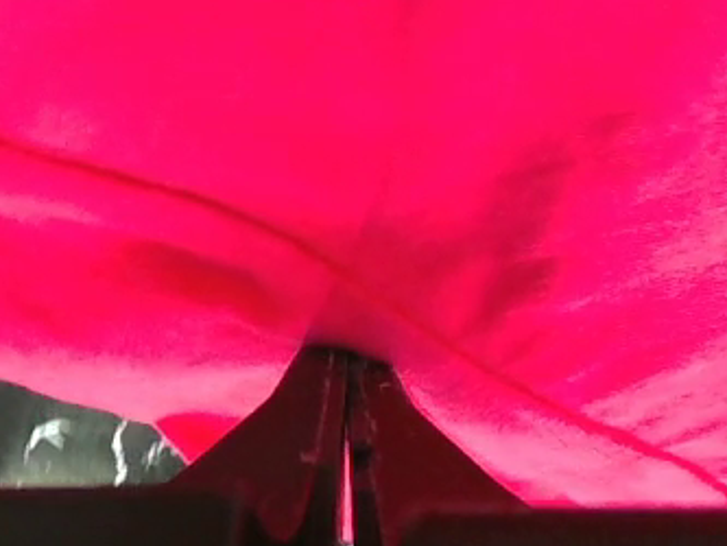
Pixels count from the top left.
Is pixel (55,132) less than 20 centimeters away from where the picture was taken? yes
how far between pixel (413,481) and pixel (723,368)
I need it in centimetres. approx. 7.7 centimeters
Measure the straight-line distance from pixel (55,132) to pixel (66,215). I need it in centimetres. approx. 1.5 centimeters
Determine the distance from pixel (544,186) to pixel (444,9). I need it in centimetres. approx. 2.9 centimeters
Let me know the depth of pixel (413,481). I need it in centimetres. approx. 8.6 centimeters
the depth at pixel (287,319), in centimetres? approx. 14.2 centimeters
Pick the farther one: pixel (444,9) or pixel (66,215). pixel (66,215)
